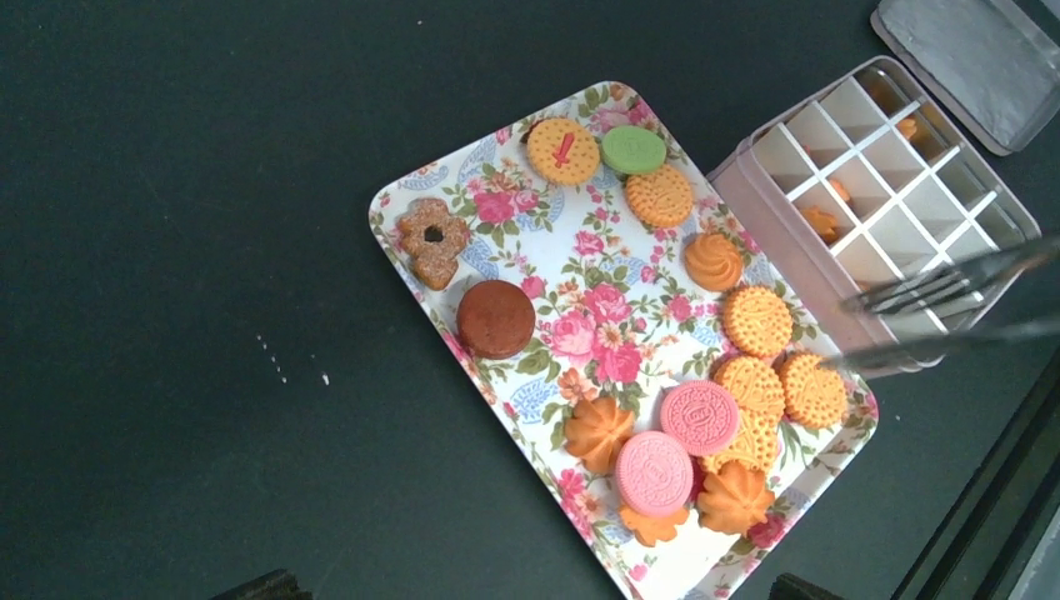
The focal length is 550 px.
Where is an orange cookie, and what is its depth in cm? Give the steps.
Position in the image: (660, 199)
Opposite edges: (651, 171), (670, 227)
Apparent span = √((670 - 651)² + (227 - 171)²) = 59 px
True span ≈ 4.0 cm
Distance = focal length × true span / apparent span = 550 × 4.0 / 59 = 37.3 cm
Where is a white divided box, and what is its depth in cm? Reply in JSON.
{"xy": [866, 138], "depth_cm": 38.0}
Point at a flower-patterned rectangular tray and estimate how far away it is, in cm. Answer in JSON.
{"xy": [628, 336], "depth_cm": 33.6}
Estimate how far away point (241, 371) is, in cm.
27.9
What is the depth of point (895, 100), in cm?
41.5
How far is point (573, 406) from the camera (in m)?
0.313
